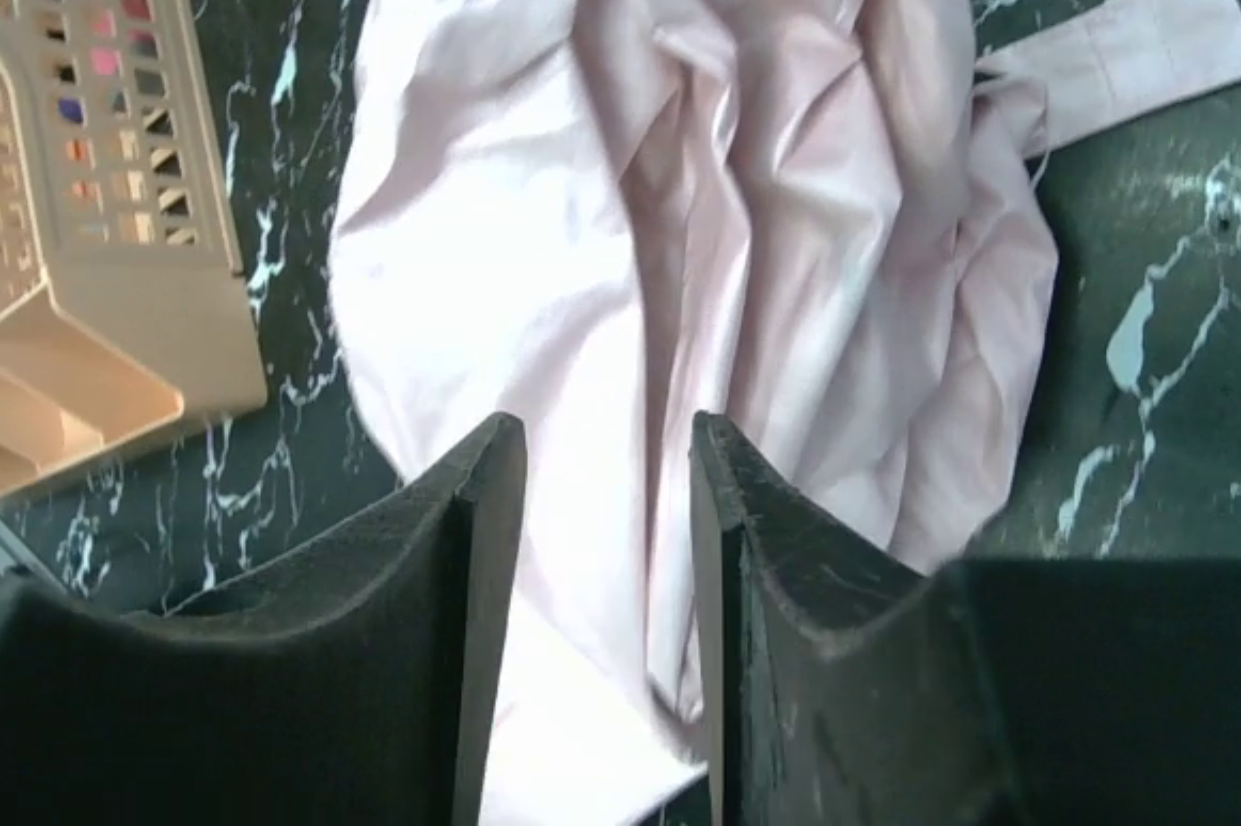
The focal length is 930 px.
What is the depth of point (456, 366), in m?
0.199
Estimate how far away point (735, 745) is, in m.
0.097
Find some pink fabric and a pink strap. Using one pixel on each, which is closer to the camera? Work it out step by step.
Pink fabric: at (690, 212), depth ≈ 18.6 cm
Pink strap: at (1156, 48), depth ≈ 22.3 cm
Compare the depths: 18.6 < 22.3
Answer: pink fabric
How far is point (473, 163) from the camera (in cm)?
18.1
